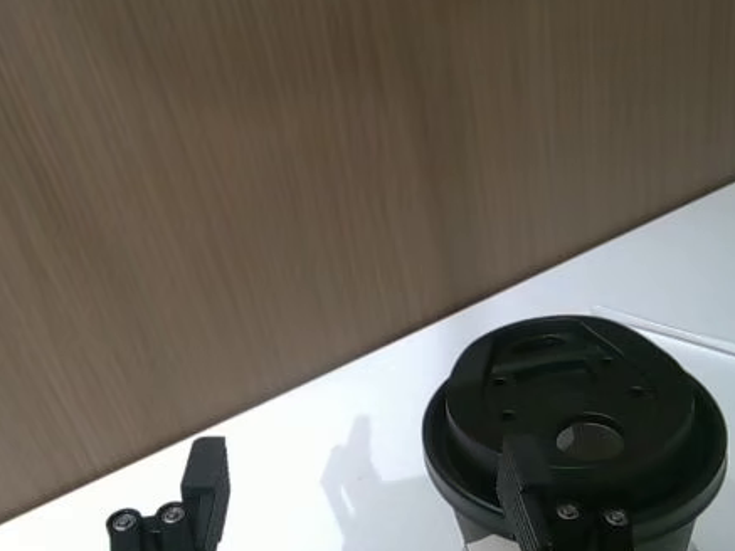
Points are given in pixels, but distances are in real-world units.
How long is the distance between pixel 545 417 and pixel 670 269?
301 millimetres

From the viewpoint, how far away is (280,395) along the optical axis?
1.362 ft

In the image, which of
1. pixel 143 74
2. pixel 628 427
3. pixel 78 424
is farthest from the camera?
pixel 78 424

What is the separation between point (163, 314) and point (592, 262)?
298 millimetres

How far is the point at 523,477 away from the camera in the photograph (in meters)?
0.152

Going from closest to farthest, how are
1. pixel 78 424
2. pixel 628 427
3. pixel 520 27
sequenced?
pixel 628 427, pixel 78 424, pixel 520 27

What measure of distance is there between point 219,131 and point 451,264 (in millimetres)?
180

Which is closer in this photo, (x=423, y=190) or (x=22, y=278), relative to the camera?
(x=22, y=278)

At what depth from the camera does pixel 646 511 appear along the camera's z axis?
170 millimetres

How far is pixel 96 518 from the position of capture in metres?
0.345

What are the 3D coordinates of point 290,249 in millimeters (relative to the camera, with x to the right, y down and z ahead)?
(-45, -15, 387)

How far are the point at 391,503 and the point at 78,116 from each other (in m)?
0.239

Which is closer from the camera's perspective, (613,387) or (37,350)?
(613,387)

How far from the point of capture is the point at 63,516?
0.349 metres

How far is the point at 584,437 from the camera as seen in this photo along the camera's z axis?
0.602ft

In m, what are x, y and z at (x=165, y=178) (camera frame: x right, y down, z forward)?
(-0.104, -0.049, 0.340)

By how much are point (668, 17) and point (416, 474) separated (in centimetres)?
35.2

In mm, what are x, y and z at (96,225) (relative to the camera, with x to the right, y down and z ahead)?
(-137, -25, 331)

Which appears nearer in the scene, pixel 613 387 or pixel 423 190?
pixel 613 387

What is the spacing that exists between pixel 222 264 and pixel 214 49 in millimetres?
112

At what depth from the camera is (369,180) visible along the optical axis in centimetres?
39.7

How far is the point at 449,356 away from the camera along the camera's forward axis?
416 millimetres

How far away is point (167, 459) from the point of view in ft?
1.244
